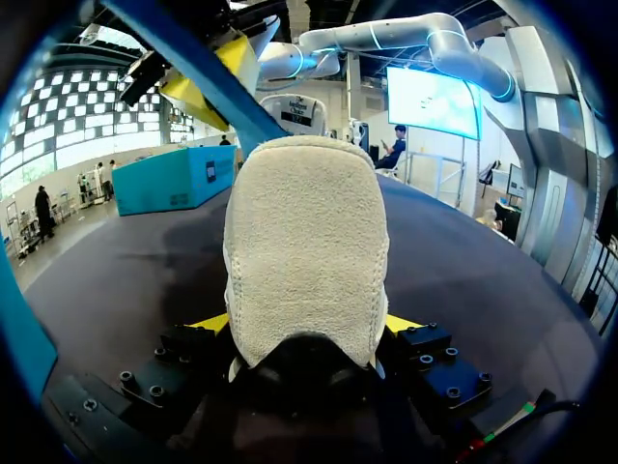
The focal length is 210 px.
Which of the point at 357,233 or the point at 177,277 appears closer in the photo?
the point at 357,233

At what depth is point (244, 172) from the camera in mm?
68

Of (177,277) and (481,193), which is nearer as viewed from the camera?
(177,277)

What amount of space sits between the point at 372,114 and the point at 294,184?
588.6 centimetres

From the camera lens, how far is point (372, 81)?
4.226 meters

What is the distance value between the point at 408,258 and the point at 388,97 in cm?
204.6

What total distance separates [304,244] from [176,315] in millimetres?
147

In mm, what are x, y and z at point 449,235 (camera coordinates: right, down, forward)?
(237, -2, 283)

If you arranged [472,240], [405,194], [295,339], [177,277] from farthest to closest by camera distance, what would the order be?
1. [405,194]
2. [472,240]
3. [177,277]
4. [295,339]

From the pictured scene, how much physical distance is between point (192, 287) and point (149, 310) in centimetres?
5.2

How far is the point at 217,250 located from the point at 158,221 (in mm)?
231

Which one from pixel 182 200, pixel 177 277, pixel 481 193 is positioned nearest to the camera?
pixel 177 277

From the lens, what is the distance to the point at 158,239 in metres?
0.270

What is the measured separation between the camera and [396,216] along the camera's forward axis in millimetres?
363

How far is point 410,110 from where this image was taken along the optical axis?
1502 millimetres

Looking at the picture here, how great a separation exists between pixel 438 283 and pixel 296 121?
0.692ft

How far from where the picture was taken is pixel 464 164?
7.926 ft

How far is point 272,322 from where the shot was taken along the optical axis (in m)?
0.065

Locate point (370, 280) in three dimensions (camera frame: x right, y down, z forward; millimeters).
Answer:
(22, 15, 67)

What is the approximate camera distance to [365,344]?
6.6 cm

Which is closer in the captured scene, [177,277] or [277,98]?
[277,98]

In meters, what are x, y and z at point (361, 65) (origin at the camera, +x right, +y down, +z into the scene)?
(1.404, -4.455, 3.779)

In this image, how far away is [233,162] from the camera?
64.1cm
